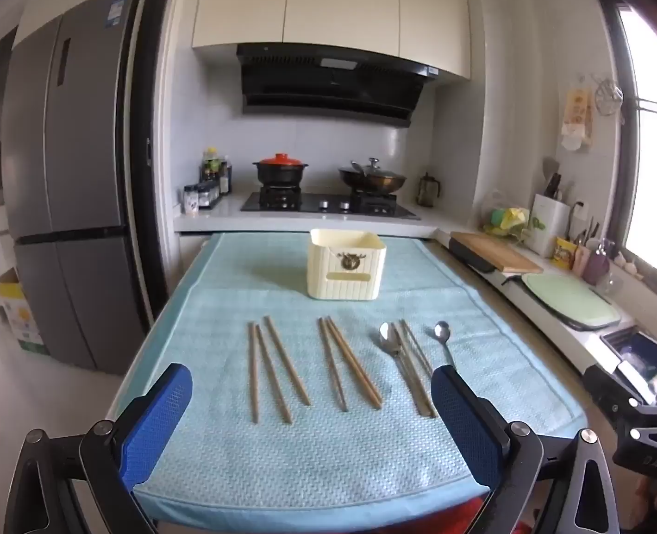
i need the depth for point (468,355)
Roughly is fine. About 484 millimeters from the camera.
Pick the nearer of point (298,162) and point (522,298). Pretty sure it's point (522,298).
Would point (360,116) be farther from the viewpoint than point (206,322)? yes
Depth ordering question: point (110,232) in front of point (339,452) relative to the camera? no
Quick check: how far is point (206,322) from point (360,116)? Roughly is fine. Around 1281 millimeters, point to point.
